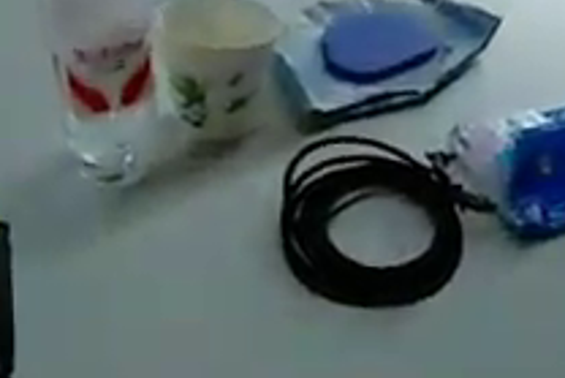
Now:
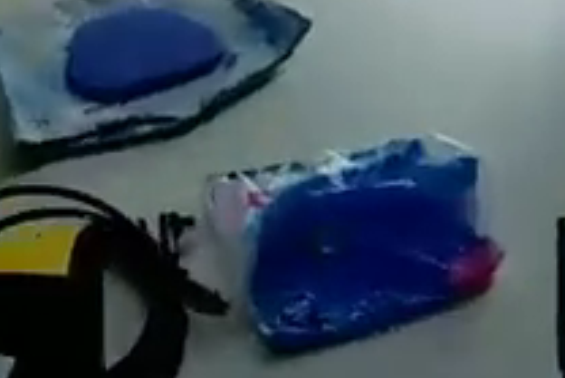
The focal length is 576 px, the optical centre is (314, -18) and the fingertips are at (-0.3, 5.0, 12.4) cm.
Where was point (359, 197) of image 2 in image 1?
[564, 135]
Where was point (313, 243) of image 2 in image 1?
[537, 165]
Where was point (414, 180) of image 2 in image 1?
out of view
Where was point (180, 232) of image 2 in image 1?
[448, 163]
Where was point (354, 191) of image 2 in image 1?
[561, 131]
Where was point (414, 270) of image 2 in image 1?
out of view
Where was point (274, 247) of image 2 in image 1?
[517, 167]
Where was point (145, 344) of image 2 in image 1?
[436, 242]
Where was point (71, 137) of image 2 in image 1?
[351, 105]
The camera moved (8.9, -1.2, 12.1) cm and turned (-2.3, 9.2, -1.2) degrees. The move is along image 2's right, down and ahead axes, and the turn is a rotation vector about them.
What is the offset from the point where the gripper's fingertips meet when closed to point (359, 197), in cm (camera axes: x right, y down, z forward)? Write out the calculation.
Same point in image 1: (564, 135)
Lens distortion: too large to triangulate
Depth by eye ≈ 27.0 cm
Right of the camera ≈ 2.3 cm
Down from the camera ≈ 10.6 cm
Offset = (right, down, depth) - fingertips = (2.3, 10.6, 27.0) - (-0.3, 5.0, 12.4) = (2.6, 5.6, 14.6) cm
If I closed now, would that point be between the fingertips? no
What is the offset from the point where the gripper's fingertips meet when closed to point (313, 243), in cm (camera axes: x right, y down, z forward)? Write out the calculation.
Same point in image 1: (537, 165)
Lens distortion: too large to triangulate
Depth by eye ≈ 25.3 cm
Right of the camera ≈ 0.0 cm
Down from the camera ≈ 12.3 cm
Offset = (right, down, depth) - fingertips = (0.0, 12.3, 25.3) - (-0.3, 5.0, 12.4) = (0.3, 7.3, 12.9) cm
If I closed now, would that point be between the fingertips? no
